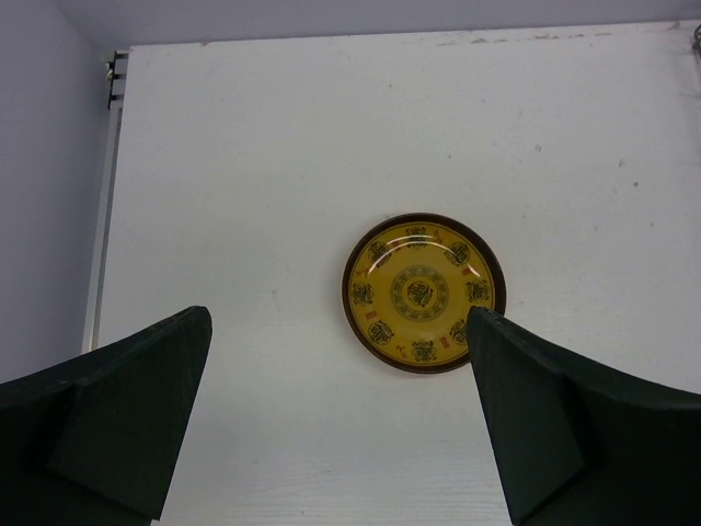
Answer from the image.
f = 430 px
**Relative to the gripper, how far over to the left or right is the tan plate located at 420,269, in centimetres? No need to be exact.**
The lateral offset of the tan plate located at 420,269 from the gripper fingertips is 7 centimeters right.

